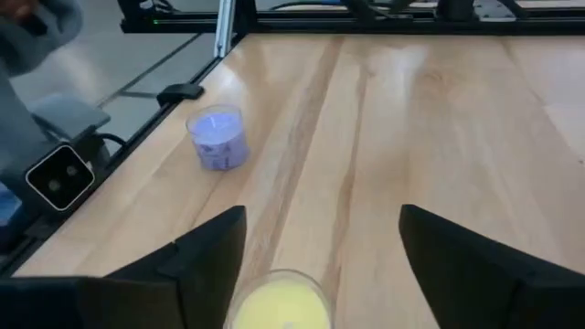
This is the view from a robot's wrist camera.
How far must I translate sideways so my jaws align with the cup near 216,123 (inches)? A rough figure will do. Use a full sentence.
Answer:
Relative to the jaws, the side-to-side position of the cup near 216,123 is 3 inches left.
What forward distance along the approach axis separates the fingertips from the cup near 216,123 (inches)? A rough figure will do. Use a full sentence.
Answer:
The gripper's remaining advance to be level with the cup near 216,123 is 7 inches.
